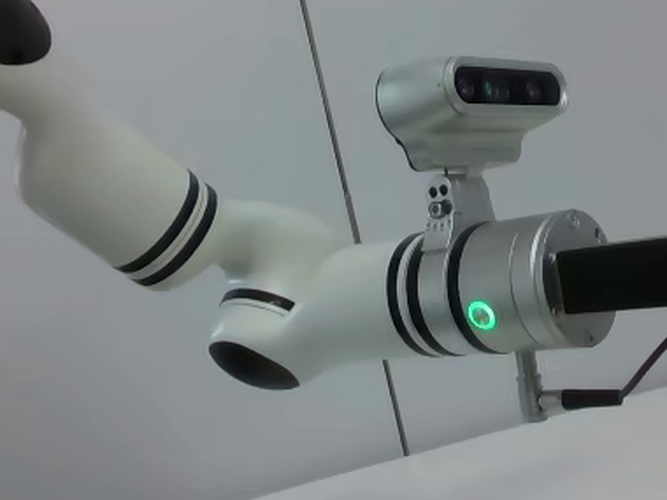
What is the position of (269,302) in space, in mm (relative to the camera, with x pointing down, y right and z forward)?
(28, -34, 564)

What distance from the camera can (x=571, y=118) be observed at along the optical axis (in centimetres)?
86.6

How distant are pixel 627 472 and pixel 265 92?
1.294ft

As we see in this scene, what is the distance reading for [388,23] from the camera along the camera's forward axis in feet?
2.780

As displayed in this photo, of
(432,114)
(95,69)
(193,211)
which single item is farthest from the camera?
(95,69)

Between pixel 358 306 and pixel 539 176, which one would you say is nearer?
pixel 358 306

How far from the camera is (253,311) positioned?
56.5cm

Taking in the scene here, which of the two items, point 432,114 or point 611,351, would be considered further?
point 611,351

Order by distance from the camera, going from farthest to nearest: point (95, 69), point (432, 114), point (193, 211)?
point (95, 69), point (193, 211), point (432, 114)

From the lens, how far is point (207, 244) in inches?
21.79

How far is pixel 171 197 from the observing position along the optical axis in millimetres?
535

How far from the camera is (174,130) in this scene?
0.838m

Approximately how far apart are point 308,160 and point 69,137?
0.360 m

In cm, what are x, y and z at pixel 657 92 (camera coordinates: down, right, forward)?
(-13.2, 26.9, 87.0)

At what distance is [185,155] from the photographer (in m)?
0.840

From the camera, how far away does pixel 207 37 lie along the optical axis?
835mm

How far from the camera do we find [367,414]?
33.92 inches

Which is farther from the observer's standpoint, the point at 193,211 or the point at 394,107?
the point at 193,211

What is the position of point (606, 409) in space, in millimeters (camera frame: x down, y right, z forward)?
(128, 219, 851)

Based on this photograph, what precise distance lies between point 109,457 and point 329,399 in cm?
17.4

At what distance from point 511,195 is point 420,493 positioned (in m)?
0.257

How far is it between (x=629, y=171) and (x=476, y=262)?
441mm

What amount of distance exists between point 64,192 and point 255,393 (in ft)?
1.225
